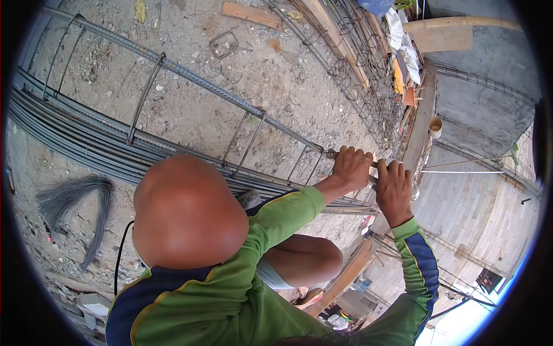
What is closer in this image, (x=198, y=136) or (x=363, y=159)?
(x=363, y=159)

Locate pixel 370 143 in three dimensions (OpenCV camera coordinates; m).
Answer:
(0.767, -0.020, 1.308)

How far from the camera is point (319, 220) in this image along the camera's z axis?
110.2cm

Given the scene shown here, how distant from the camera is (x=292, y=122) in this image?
76.3 cm

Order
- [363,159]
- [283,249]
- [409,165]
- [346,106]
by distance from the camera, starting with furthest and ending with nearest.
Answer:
[409,165] → [346,106] → [283,249] → [363,159]

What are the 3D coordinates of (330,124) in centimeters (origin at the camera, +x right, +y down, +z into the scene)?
(29.8, -11.5, 94.5)

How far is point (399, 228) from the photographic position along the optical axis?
10.43 inches

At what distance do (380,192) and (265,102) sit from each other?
19.54 inches

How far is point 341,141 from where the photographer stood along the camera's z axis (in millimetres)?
1037

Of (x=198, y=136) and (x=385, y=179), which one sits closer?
(x=385, y=179)

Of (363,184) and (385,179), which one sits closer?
(385,179)

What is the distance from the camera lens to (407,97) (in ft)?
4.705

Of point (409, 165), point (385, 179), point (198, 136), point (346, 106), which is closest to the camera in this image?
point (385, 179)

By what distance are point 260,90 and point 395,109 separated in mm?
1402

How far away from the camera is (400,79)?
4.001 ft

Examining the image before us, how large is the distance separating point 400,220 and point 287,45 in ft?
2.298

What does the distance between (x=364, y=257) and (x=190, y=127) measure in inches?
100.86

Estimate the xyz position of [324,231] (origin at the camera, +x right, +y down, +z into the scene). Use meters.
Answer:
(0.374, 0.671, 1.232)

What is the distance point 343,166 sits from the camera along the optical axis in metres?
0.395

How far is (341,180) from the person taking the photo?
371 millimetres

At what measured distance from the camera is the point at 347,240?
5.554ft

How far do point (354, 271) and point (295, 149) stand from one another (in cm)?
229.1

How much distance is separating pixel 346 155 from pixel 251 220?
0.275 metres
